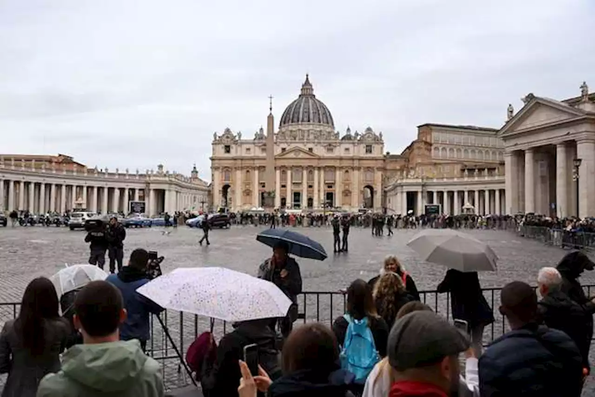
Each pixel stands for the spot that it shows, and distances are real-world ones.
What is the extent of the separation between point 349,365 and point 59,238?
3162 cm

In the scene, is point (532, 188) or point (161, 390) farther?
point (532, 188)

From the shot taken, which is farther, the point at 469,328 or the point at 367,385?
the point at 469,328

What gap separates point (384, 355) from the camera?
4812 millimetres

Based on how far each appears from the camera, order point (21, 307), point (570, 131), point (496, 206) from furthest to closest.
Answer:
point (496, 206) > point (570, 131) > point (21, 307)

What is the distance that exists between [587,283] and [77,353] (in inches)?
591

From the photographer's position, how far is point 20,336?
407 centimetres

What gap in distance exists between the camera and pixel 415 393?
98.1 inches

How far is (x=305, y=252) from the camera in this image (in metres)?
7.95

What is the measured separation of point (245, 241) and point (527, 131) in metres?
28.5

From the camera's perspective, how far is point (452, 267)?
6.59 metres

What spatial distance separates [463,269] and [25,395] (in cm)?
430

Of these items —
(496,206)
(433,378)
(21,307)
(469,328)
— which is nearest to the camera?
(433,378)

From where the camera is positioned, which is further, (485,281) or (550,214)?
(550,214)

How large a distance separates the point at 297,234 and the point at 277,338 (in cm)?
289

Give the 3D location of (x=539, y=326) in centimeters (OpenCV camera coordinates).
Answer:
(142, 75, 364)

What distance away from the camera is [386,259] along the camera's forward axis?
661 cm

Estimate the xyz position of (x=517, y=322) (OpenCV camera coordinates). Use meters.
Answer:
(1.32, 0.75, 3.74)

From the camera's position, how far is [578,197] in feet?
153

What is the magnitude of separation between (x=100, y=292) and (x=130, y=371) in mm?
501

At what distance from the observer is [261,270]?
7.43 m

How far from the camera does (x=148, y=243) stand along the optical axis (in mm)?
30844

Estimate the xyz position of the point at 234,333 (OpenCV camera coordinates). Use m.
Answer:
(-0.41, 0.89, 4.09)
